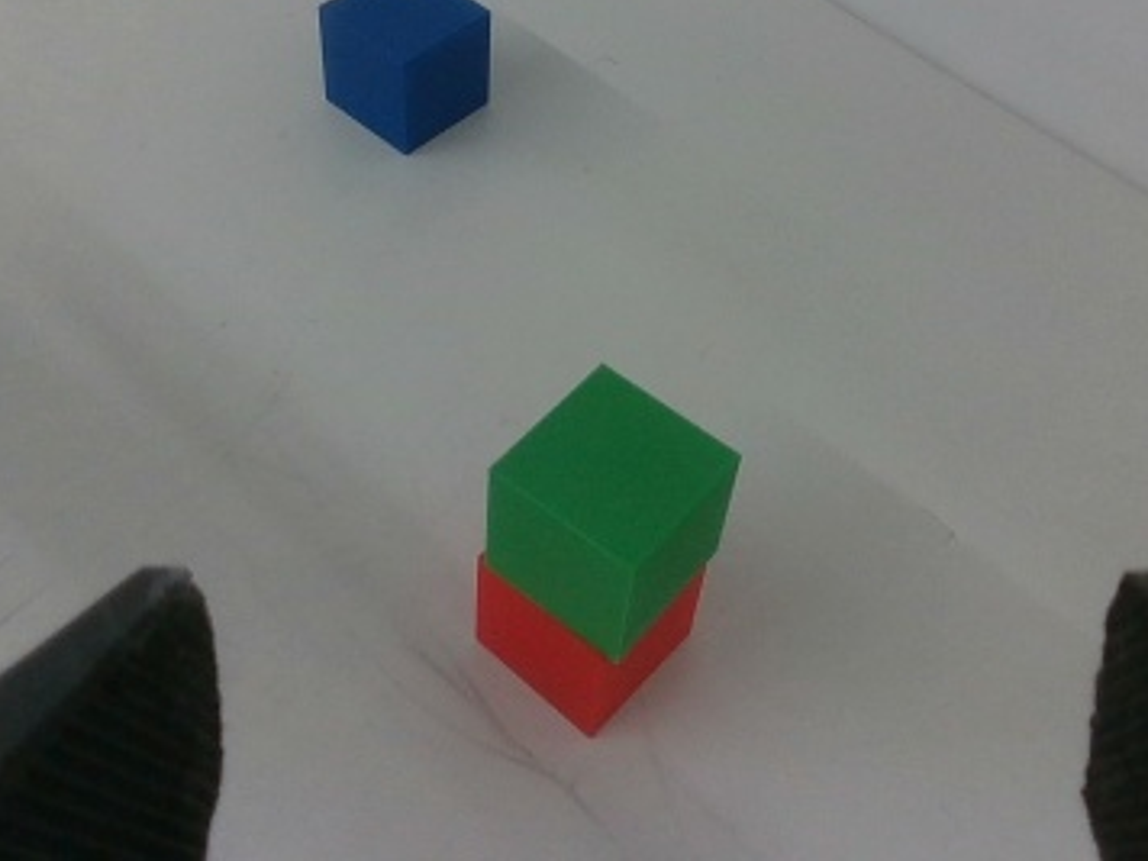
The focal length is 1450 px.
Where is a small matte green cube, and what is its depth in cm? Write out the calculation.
Pixel: (611, 478)
Opposite edges: (536, 598), (677, 414)
Span in pixels = √((677 - 536)² + (598 - 414)²) = 232 px
Actual span ≈ 6.6 cm
Depth = focal length × actual span / span in pixels = 1450 × 6.6 / 232 = 41.2 cm
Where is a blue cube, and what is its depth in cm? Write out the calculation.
Pixel: (404, 27)
Opposite edges: (330, 101), (480, 6)
Span in pixels = √((480 - 330)² + (101 - 6)²) = 178 px
Actual span ≈ 7.7 cm
Depth = focal length × actual span / span in pixels = 1450 × 7.7 / 178 = 62.7 cm
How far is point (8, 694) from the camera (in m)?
0.092
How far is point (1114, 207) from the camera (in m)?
0.628
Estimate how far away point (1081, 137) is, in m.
0.652
